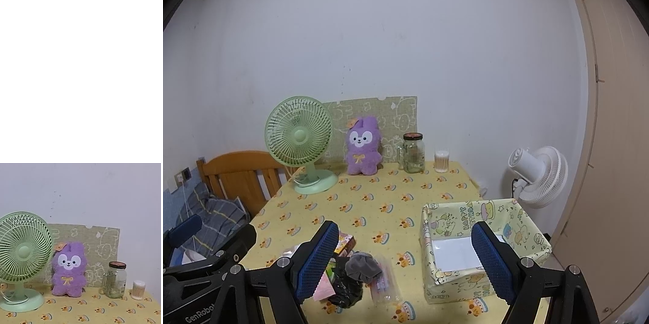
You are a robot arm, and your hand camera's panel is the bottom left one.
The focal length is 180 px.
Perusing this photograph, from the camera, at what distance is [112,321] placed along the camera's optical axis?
511 mm

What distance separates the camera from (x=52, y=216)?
0.741 m

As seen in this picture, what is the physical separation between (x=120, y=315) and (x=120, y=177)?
584 mm

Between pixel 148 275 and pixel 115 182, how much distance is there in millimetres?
461

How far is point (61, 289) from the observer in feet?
2.184

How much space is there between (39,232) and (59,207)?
267mm

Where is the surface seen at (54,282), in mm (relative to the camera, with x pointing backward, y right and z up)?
(-682, -106, -155)

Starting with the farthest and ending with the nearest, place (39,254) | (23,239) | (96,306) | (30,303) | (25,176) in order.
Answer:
(25,176) → (96,306) → (30,303) → (39,254) → (23,239)

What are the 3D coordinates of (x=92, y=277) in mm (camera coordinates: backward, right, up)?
(-791, 57, -156)

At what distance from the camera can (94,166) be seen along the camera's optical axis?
2.404 feet

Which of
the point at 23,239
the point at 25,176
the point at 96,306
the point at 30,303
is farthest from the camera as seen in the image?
the point at 25,176

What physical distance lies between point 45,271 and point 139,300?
17.04 inches

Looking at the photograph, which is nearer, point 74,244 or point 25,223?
point 25,223

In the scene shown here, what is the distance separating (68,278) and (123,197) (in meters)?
0.436

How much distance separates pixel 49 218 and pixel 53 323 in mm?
440

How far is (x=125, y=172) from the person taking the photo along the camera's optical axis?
2.457 feet

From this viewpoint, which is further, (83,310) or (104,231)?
(104,231)

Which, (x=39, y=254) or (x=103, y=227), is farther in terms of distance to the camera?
(x=103, y=227)

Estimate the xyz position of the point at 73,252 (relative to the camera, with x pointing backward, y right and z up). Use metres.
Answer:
(-0.715, -0.027, -0.037)

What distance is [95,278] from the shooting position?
31.26 inches

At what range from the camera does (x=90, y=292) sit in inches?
28.89

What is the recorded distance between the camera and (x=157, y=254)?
2.656 feet

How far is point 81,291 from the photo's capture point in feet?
2.401
